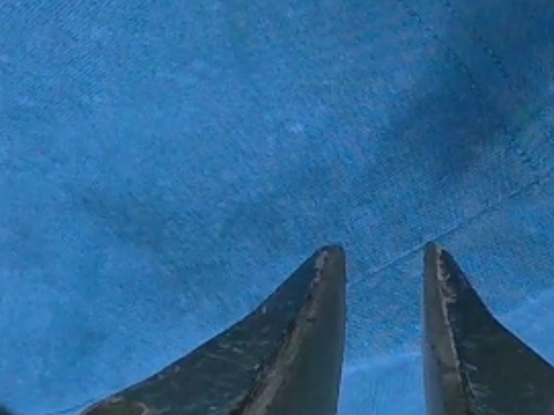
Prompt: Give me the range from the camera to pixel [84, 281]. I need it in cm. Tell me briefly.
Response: The range from the camera to pixel [84, 281] is 20.8 centimetres.

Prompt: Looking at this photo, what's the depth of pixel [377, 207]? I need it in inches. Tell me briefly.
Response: In camera coordinates, pixel [377, 207] has a depth of 7.2 inches.

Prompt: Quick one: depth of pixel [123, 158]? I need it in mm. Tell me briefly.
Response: Pixel [123, 158] has a depth from the camera of 185 millimetres.

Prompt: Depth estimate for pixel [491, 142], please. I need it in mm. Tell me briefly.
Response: Seen from the camera, pixel [491, 142] lies at a depth of 165 millimetres.

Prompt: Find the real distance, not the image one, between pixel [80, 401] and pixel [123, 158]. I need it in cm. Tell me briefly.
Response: The distance of pixel [80, 401] from pixel [123, 158] is about 8.4 centimetres.

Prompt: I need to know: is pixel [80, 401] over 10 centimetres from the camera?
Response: yep

